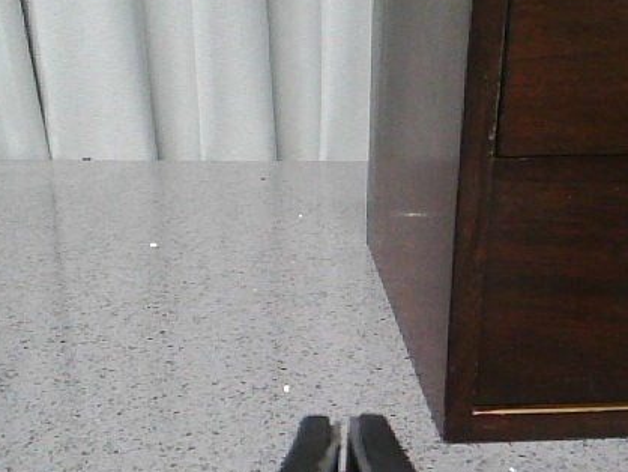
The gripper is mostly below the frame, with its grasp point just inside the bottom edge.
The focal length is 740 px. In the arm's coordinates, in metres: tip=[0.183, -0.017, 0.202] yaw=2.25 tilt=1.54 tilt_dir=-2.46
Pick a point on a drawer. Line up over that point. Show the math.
Drawer: pixel (613, 50)
Spot straight below the gripper: below the image
Offset right in the image ≈ 0.091 m
Offset up in the image ≈ 0.159 m
Image right, in the arm's axes = (cos(yaw), sin(yaw)) = (cos(2.25), sin(2.25)) = (-0.628, 0.778)
Image up, in the arm's axes = (-sin(yaw), cos(yaw)) = (-0.778, -0.628)
Move = offset right × image right + offset up × image up = 0.091 × (-0.628, 0.778) + 0.159 × (-0.778, -0.628) = (-0.181, -0.029) m
Target = tip + move = (0.183, -0.017) + (-0.181, -0.029) = (0.002, -0.046) m
Distance to move = √((-0.181)² + (-0.029)²) = 0.183 m
Lined up before moving (within 0.02 m)? 0.183 ≥ 0.02, so no
